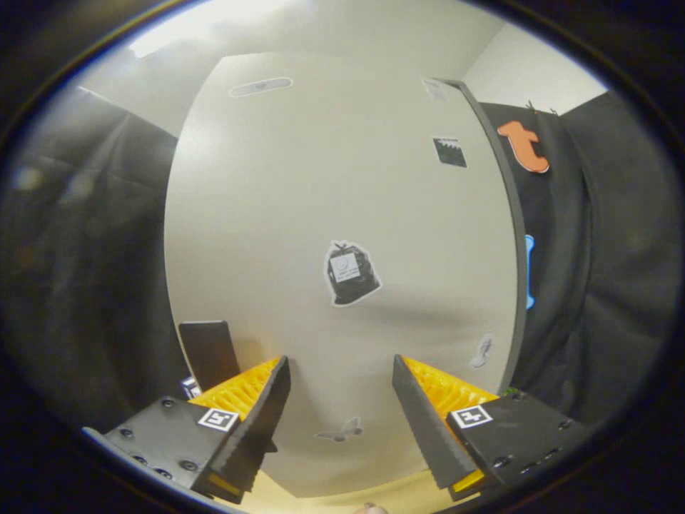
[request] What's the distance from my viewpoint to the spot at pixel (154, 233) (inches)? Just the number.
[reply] 22.7
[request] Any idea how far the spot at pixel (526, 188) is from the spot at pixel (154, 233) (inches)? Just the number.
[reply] 50.4
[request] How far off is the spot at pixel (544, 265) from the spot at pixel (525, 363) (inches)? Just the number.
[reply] 18.7
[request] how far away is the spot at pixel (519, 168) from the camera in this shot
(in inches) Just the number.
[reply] 23.9
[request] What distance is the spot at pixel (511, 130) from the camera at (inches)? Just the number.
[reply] 23.4
